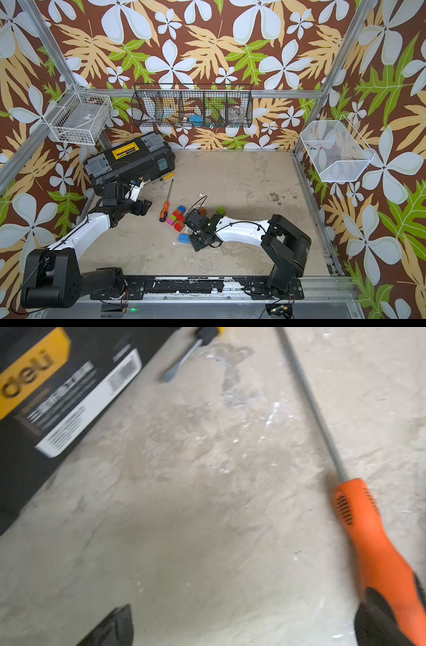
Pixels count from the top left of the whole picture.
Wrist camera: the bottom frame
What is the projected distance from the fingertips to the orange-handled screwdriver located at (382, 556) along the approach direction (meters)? 0.059 meters
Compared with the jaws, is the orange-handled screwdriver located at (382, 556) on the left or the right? right
